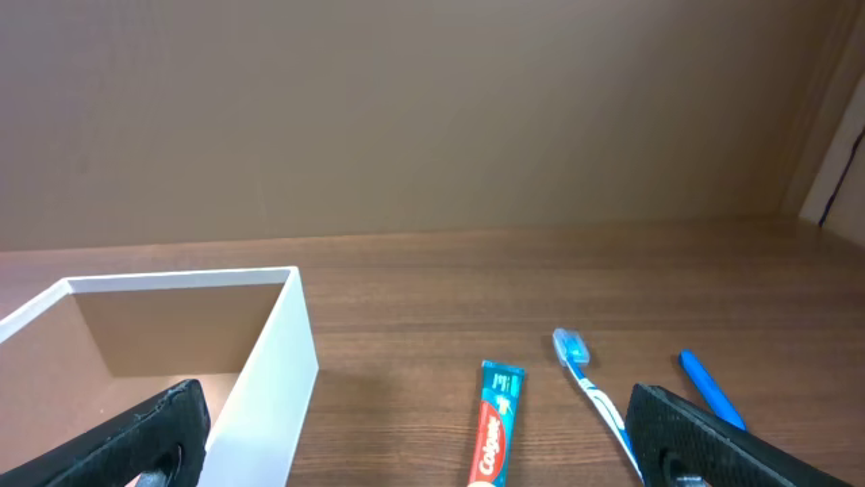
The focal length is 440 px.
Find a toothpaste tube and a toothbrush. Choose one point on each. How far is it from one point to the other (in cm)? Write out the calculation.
Toothpaste tube: at (503, 376), depth ≈ 34.8 cm
Toothbrush: at (572, 351), depth ≈ 37.2 cm
Gap in the image plane ≈ 6.4 cm
Depth gap = 37.2 − 34.8 = 2.4 cm
Distance = √(gap in the image plane² + depth gap²) = √(6.4² + 2.4²) = 6.8 cm
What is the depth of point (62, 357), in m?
0.32
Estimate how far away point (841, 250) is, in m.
0.53
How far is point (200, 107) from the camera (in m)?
0.55
